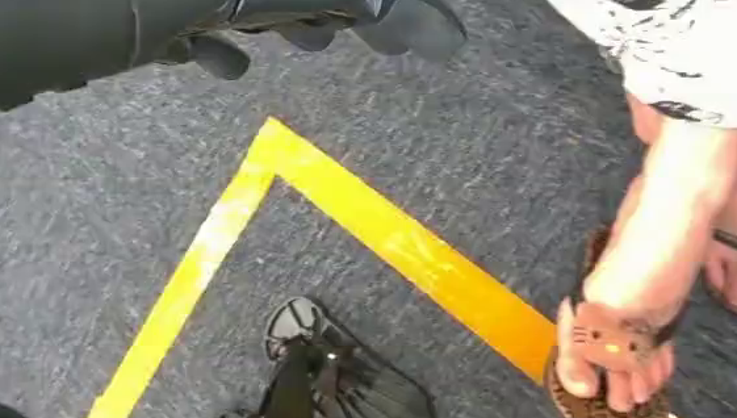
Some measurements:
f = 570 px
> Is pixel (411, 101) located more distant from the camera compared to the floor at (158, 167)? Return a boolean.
False
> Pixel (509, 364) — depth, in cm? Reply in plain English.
The estimated depth of pixel (509, 364) from the camera is 49 centimeters.
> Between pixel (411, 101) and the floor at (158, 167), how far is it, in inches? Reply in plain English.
The floor at (158, 167) and pixel (411, 101) are 13 inches apart.
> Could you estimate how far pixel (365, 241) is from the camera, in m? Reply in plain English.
Relative to the camera, pixel (365, 241) sits at a depth of 0.56 meters.
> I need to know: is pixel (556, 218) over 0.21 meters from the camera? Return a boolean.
True
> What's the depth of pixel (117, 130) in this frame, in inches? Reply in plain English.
Pixel (117, 130) sits 28 inches from the camera.
